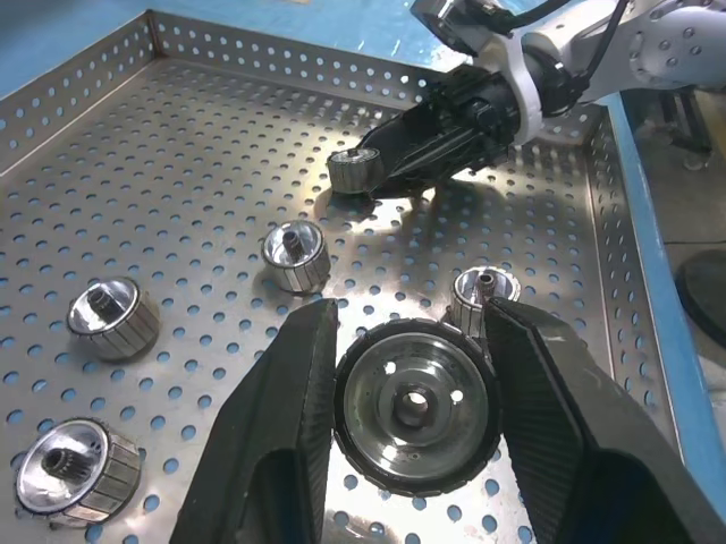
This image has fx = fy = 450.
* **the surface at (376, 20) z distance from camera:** 501 mm.
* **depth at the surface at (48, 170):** 297 mm.
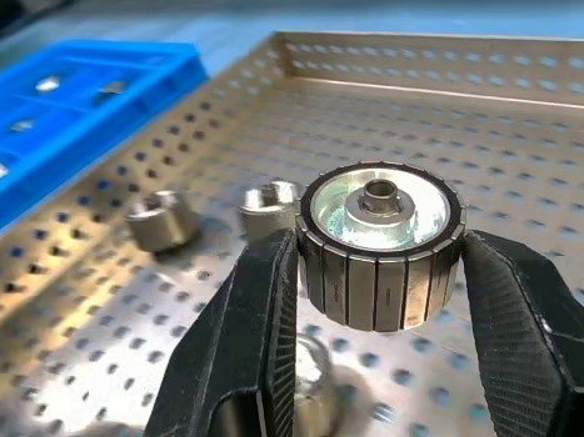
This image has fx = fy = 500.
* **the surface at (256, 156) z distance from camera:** 309 mm.
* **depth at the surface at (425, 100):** 293 mm.
